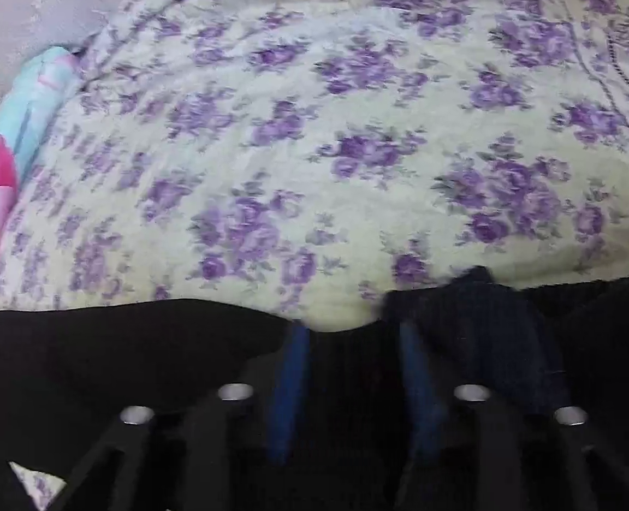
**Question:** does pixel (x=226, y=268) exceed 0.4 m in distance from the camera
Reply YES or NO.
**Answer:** NO

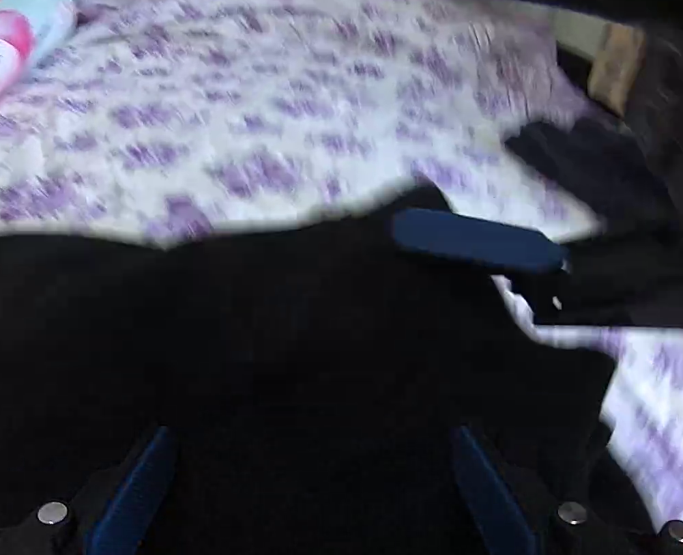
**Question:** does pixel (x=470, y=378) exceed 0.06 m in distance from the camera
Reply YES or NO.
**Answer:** YES

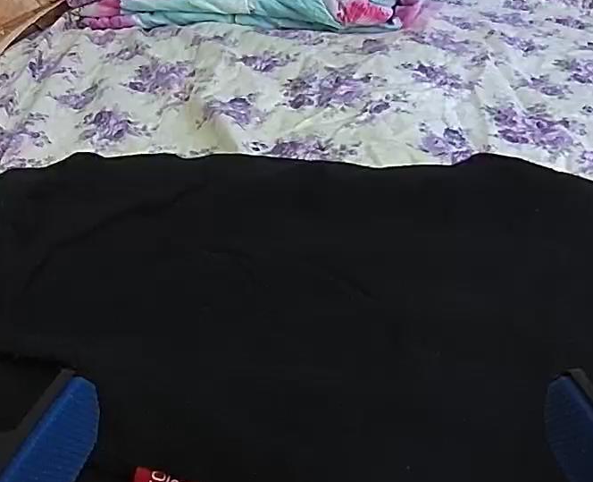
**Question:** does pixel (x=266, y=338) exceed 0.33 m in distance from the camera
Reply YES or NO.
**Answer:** NO

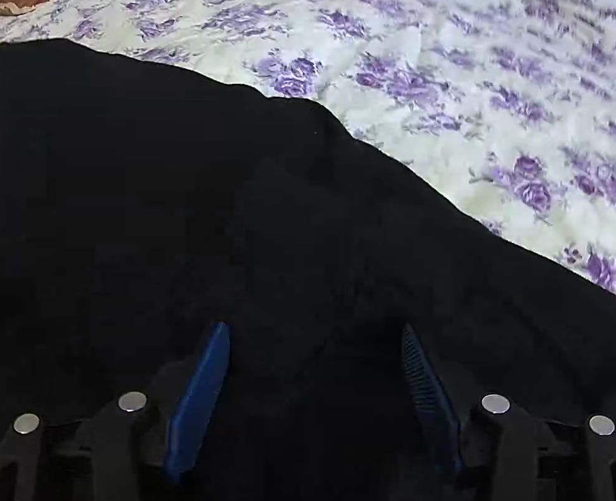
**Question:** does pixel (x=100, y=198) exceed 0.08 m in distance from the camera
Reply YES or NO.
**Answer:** YES

